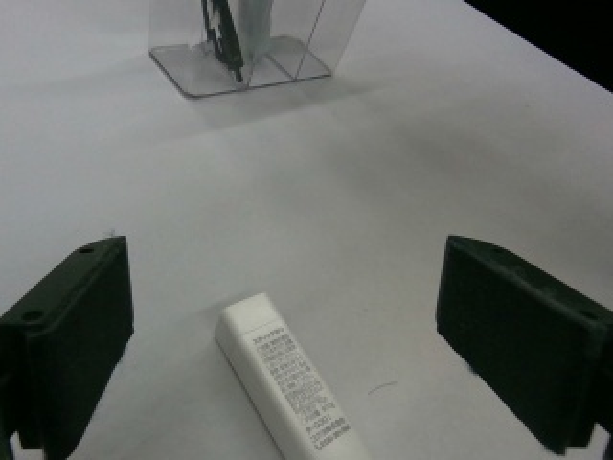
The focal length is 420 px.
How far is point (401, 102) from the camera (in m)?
0.316
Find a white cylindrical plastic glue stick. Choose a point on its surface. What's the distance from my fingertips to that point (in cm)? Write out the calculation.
Where the fingertips would meet: pixel (288, 257), depth ≈ 11.4 cm
White cylindrical plastic glue stick: pixel (313, 434), depth ≈ 12.1 cm
Ahead = object depth - fingertip depth = 12.1 - 11.4 = 0.7 cm
Right of the fingertips ≈ 0.8 cm
Down from the fingertips ≈ 5.2 cm
Straight-line distance = √(ahead² + right² + down²) = √(0.7² + 0.8² + 5.2²) = 5.3 cm
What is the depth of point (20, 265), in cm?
15.6
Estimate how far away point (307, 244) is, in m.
0.199
